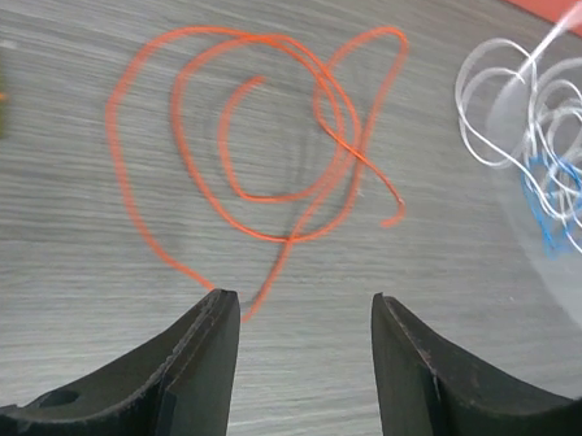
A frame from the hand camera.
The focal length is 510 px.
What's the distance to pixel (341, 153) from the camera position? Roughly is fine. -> The depth of pixel (341, 153) is 32 centimeters.
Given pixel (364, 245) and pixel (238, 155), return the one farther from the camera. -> Depth comparison of pixel (364, 245) and pixel (238, 155): the farther is pixel (364, 245).
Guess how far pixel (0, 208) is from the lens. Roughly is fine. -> In this image, the depth of pixel (0, 208) is roughly 23 centimeters.
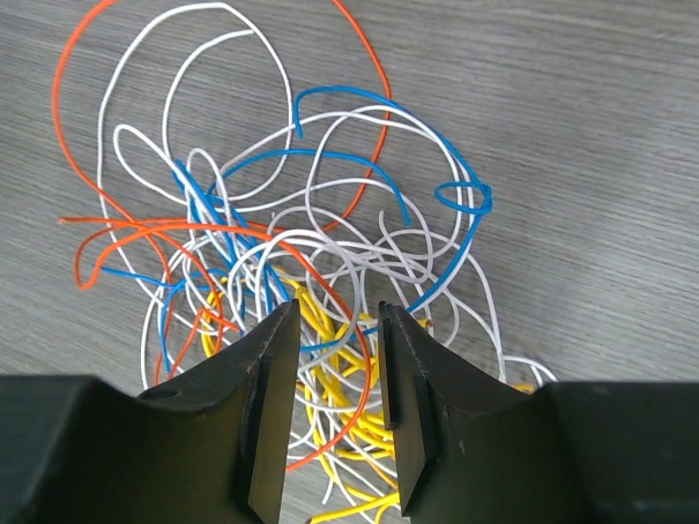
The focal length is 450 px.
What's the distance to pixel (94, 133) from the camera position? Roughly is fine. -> The depth of pixel (94, 133) is 24 centimeters.
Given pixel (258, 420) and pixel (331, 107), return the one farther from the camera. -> Depth comparison of pixel (258, 420) and pixel (331, 107): the farther is pixel (331, 107).
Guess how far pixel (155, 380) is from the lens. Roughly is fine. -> In this image, the depth of pixel (155, 380) is roughly 25 centimeters.
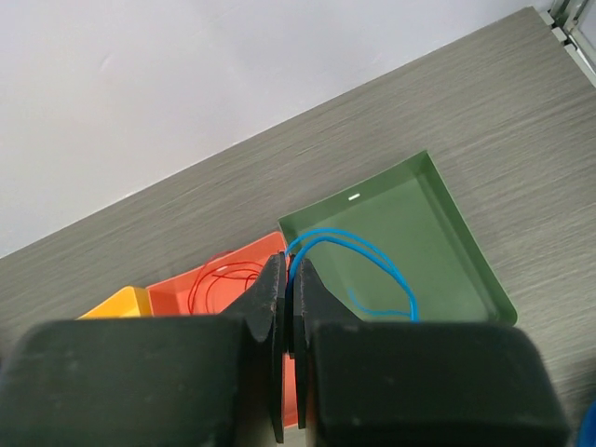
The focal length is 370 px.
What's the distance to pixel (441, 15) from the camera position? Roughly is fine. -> The depth of pixel (441, 15) is 43 centimeters.
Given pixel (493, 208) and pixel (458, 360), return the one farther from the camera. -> Depth comparison of pixel (493, 208) and pixel (458, 360): the farther is pixel (493, 208).
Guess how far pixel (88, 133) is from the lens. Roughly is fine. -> In this image, the depth of pixel (88, 133) is roughly 42 centimeters.
